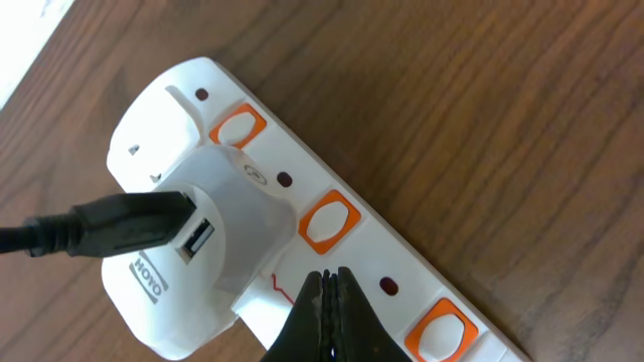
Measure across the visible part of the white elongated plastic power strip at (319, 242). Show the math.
Actual span ≈ 6.6 cm
Opposite edges: (244, 321), (361, 199)
Span in pixels = sqrt((361 - 244)^2 + (321 - 199)^2) = 169 px
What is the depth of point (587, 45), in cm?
12.0
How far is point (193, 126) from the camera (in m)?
0.133
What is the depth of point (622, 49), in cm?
11.7
